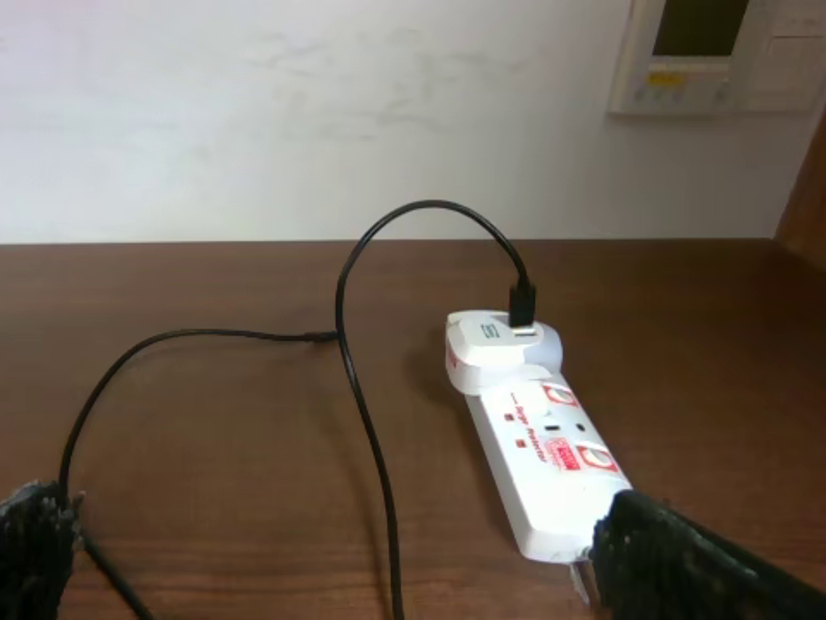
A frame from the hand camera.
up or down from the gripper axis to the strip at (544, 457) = down
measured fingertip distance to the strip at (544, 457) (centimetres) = 24
